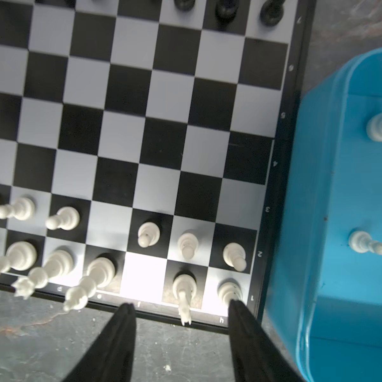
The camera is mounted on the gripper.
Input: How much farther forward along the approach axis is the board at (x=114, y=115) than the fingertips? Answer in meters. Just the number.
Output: 0.105
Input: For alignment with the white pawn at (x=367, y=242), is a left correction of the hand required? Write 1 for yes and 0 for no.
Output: 0
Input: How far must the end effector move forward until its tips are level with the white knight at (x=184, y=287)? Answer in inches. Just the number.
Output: 1.7
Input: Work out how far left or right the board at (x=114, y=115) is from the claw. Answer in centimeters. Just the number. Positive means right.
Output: -4.8
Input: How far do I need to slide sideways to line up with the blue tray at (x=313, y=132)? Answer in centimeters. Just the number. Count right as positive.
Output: 8.3
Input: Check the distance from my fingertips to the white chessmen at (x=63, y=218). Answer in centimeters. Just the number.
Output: 10.6
